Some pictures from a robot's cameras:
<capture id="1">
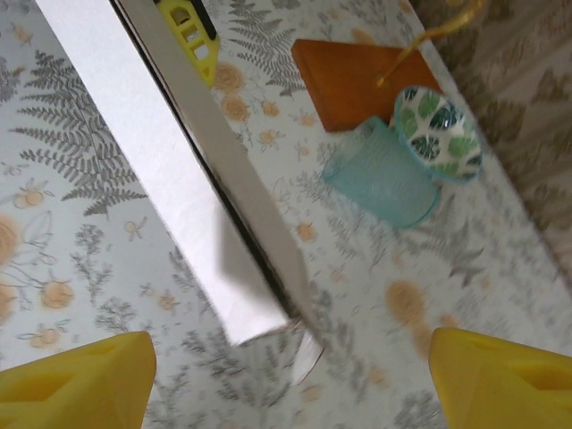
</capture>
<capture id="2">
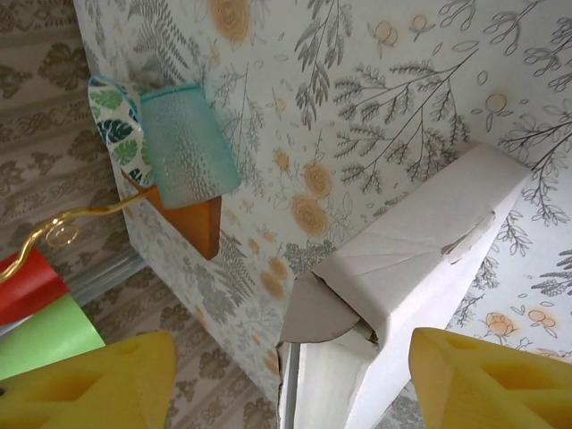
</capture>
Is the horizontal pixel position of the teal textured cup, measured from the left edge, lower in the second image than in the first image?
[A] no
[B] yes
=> B
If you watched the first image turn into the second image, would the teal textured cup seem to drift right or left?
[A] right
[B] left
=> B
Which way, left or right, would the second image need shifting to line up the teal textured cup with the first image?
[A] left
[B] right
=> B
